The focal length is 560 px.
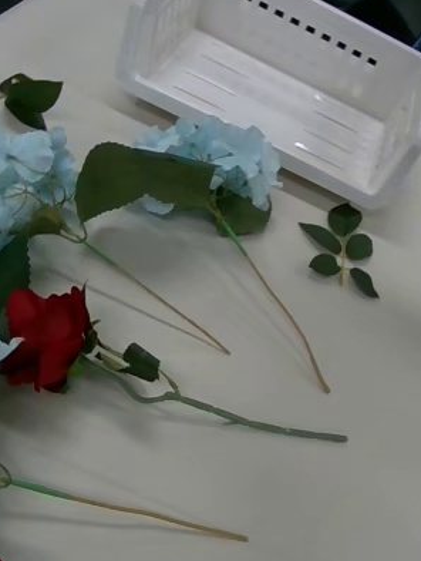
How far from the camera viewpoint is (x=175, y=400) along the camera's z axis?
464mm

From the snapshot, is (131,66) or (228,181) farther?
(131,66)

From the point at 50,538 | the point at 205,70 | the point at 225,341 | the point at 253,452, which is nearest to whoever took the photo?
the point at 50,538

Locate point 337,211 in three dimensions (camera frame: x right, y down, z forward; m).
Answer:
(0.159, -0.085, 0.700)

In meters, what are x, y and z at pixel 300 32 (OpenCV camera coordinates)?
(0.132, -0.358, 0.846)

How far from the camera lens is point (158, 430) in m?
0.442

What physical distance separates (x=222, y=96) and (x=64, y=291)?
0.410 metres

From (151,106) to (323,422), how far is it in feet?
1.495

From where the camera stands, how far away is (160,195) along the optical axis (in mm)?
564

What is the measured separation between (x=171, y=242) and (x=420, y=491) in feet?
1.115

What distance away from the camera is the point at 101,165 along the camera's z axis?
51.0 cm

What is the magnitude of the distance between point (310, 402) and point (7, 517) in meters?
0.269

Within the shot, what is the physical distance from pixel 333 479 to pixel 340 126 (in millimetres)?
550

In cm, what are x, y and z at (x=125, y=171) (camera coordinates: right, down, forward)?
(-7.5, -9.7, 52.4)

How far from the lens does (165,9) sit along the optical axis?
28.72 inches

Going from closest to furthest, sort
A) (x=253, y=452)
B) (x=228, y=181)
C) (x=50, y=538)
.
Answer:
(x=50, y=538), (x=253, y=452), (x=228, y=181)

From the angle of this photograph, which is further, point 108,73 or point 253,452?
point 108,73

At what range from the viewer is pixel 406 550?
1.409 feet

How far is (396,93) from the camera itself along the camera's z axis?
84.7 cm

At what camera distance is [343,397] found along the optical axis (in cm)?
51.5

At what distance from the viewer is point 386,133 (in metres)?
0.831

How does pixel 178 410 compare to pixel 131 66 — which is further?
pixel 131 66

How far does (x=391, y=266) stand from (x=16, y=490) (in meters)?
0.482
